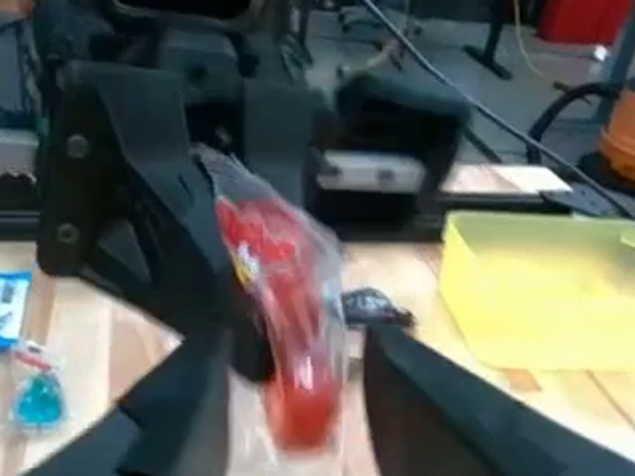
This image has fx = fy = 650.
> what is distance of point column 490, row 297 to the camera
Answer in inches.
18
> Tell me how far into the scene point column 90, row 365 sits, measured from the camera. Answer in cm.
43
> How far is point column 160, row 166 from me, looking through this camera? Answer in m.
0.14
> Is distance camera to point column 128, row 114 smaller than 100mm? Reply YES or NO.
NO.
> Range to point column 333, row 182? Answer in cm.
21
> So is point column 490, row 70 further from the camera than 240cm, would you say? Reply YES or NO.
YES.
